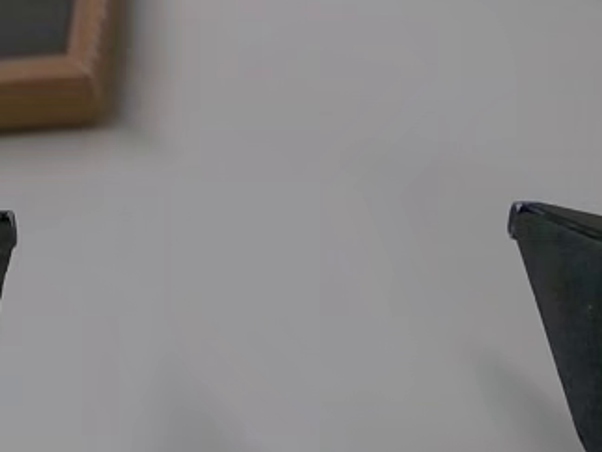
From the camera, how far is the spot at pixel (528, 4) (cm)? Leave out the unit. 23
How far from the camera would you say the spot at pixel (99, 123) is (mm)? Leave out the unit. 208
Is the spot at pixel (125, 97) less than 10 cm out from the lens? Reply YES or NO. NO.
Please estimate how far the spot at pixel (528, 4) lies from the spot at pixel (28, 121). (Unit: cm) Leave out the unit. 16
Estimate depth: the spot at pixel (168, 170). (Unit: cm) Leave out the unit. 20
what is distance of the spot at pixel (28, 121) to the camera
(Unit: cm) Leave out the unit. 21
